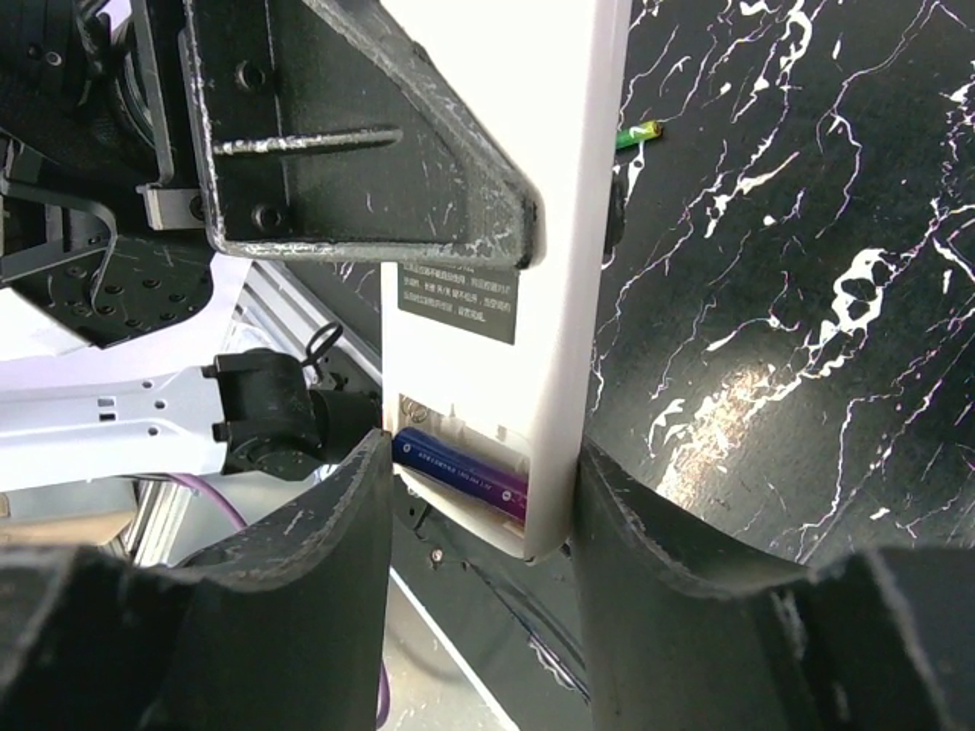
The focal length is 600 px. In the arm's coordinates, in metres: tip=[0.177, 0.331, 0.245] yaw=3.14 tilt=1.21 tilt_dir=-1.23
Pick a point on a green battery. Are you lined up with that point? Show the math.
Green battery: at (648, 130)
Spot straight below the gripper: (777, 471)
Gap right in the image: about -0.050 m
Gap up in the image: about 0.216 m
Image right, in the arm's axes = (cos(yaw), sin(yaw)) = (cos(3.14), sin(3.14)) = (-1.000, 0.002)
Image up, in the arm's axes = (-sin(yaw), cos(yaw)) = (-0.002, -1.000)
Move = gap right * image right + gap up * image up = -0.050 * (-1.000, 0.002) + 0.216 * (-0.002, -1.000) = (0.050, -0.216) m
Goal = tip + move = (0.177, 0.331) + (0.050, -0.216) = (0.227, 0.115) m
Length of the move = sqrt(0.050^2 + (-0.216)^2) = 0.222 m
Lined up (within 0.02 m)? 0.222 >= 0.02, so no
